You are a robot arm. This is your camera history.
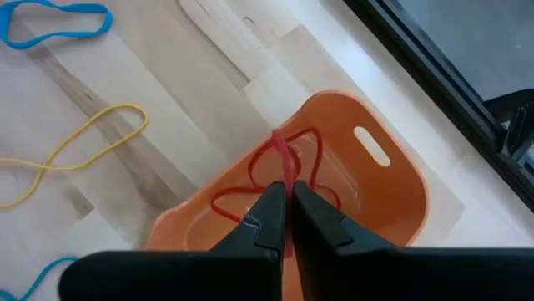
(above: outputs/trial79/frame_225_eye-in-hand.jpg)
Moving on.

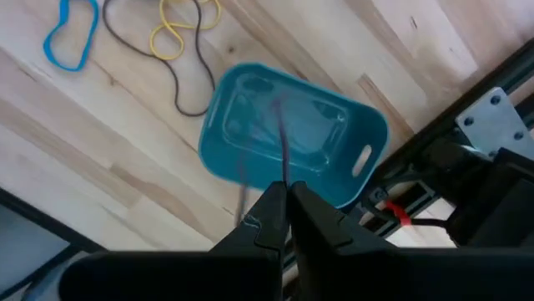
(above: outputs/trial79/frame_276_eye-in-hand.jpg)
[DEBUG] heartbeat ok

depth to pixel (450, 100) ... 28.7 cm
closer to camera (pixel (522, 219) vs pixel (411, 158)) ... Pixel (522, 219)
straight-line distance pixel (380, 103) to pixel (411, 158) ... 6.9 cm
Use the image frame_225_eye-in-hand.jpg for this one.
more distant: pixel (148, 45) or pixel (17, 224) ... Pixel (148, 45)
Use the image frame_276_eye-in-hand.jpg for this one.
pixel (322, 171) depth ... 30.4 cm
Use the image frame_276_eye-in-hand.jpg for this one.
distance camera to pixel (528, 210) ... 16.5 cm
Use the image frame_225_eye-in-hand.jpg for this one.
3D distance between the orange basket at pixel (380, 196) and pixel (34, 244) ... 23.0 cm
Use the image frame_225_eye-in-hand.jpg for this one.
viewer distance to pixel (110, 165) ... 18.6 cm
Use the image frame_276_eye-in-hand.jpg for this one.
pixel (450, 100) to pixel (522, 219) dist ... 15.8 cm
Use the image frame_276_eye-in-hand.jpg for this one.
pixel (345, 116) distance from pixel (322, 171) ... 6.6 cm
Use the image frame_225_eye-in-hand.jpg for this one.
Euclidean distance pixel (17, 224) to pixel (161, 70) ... 13.7 cm
